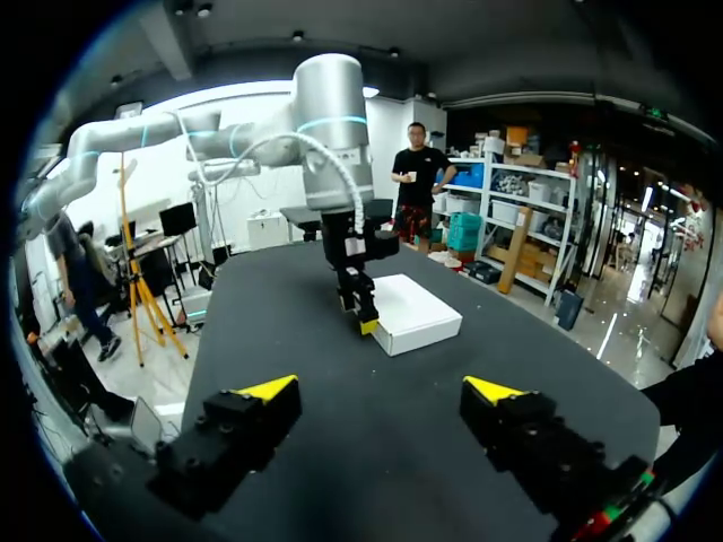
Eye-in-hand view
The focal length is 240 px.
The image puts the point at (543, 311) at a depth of 201 centimetres.
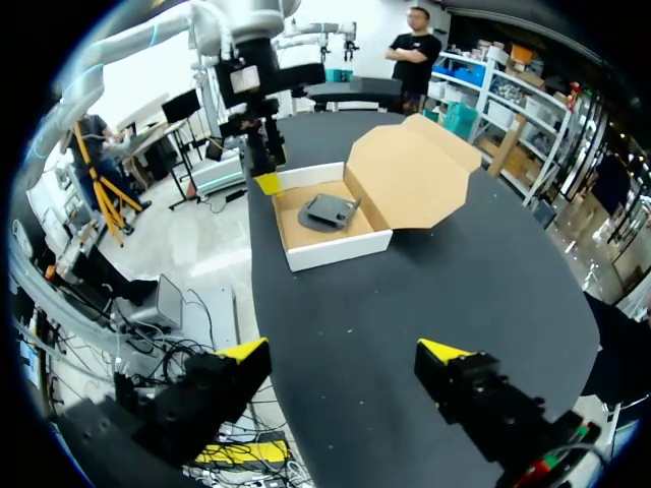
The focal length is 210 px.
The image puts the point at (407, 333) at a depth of 24 centimetres.
